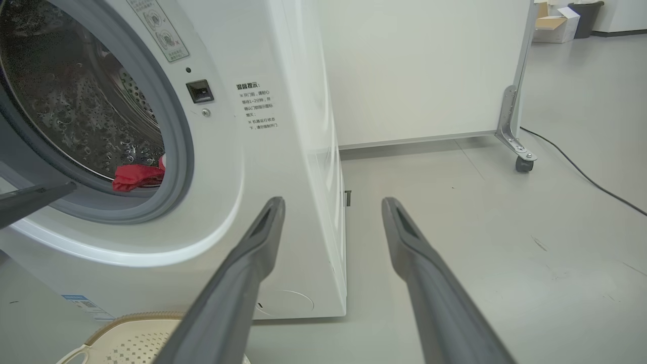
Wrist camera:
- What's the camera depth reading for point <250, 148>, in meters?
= 0.247
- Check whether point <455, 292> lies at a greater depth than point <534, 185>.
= no
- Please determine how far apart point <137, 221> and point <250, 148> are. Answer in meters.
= 0.219
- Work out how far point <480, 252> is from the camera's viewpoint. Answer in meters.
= 0.539
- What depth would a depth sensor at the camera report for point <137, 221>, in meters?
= 0.338
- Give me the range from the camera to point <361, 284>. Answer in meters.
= 0.527
